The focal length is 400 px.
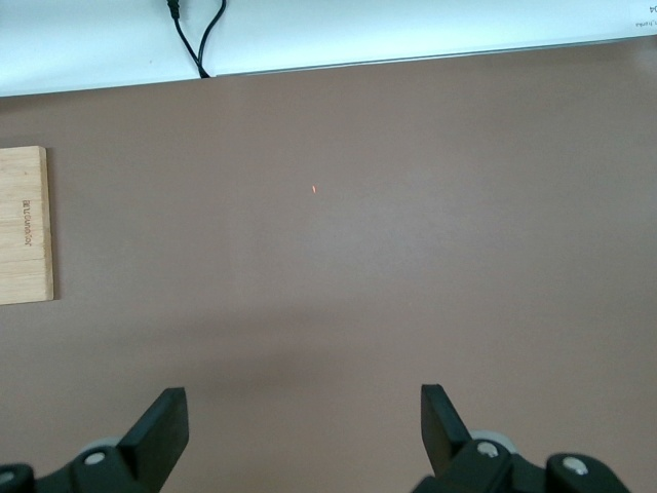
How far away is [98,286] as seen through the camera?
60.6 centimetres

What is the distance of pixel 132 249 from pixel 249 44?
369mm

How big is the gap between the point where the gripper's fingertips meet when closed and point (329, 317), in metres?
0.44

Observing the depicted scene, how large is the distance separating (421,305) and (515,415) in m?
0.22

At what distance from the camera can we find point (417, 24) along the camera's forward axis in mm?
624

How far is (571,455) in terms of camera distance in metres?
0.10

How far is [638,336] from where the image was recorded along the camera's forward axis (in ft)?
1.98

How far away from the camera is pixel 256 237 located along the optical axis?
0.61 meters

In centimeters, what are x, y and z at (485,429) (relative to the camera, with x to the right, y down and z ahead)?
(23.2, 27.4, 59.5)

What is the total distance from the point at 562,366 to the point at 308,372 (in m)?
0.39

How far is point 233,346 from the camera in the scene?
1.976 feet

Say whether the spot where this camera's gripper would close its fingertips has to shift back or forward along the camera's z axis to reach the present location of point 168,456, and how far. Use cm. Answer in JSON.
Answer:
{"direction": "back", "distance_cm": 3.3}

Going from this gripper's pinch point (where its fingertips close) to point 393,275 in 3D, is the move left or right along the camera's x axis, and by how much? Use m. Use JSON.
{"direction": "right", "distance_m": 0.106}

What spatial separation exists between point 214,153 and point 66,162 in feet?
0.76

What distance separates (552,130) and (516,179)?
0.10 metres

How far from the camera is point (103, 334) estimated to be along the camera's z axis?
23.73 inches

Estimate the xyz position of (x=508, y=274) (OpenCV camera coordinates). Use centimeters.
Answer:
(27.3, 4.1, 60.8)

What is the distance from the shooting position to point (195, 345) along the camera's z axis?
1.976 feet

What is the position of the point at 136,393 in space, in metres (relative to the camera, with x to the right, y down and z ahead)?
(-0.296, 0.221, 0.598)

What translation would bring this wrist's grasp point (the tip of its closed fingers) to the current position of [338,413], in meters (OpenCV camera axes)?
(0.022, 0.189, 0.434)

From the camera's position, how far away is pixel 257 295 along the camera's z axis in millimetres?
606

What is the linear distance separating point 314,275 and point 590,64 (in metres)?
0.55
